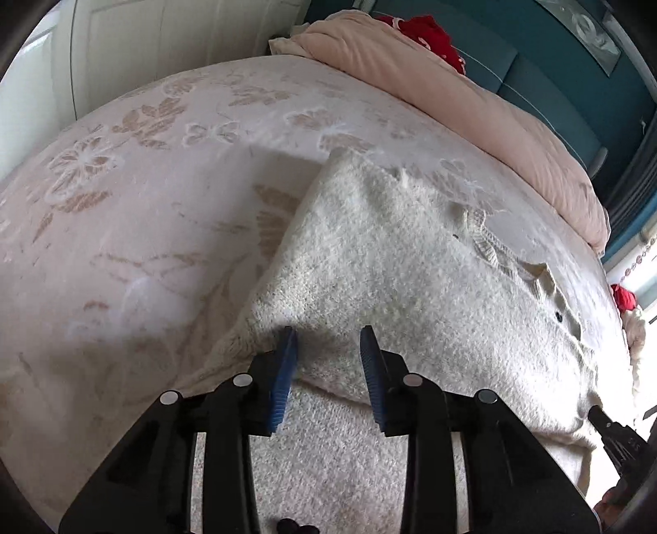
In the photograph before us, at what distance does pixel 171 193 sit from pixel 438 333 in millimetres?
206

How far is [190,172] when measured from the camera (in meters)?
0.17

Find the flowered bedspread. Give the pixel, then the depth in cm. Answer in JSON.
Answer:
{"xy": [135, 197], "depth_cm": 14.3}

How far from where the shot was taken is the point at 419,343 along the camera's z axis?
0.14 metres

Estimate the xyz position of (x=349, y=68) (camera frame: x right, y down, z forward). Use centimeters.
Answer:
(6.4, -56.3, 55.3)

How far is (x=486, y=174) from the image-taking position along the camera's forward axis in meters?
0.45

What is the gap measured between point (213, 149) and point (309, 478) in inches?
9.97

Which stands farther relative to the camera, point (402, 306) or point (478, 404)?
point (402, 306)

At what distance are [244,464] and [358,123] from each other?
0.40 metres

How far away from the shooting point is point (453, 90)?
52.8 centimetres

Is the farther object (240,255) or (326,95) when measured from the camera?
(326,95)

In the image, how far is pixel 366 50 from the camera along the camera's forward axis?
51.7 cm

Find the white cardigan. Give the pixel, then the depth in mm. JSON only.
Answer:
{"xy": [411, 279], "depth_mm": 158}

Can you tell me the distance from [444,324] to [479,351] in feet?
0.11

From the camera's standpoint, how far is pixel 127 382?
0.09m

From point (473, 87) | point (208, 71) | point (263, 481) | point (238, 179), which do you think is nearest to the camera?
point (263, 481)

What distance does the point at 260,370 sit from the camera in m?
0.09

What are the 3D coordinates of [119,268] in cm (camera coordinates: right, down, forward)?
(-12.4, 0.0, 11.4)

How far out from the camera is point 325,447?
100mm
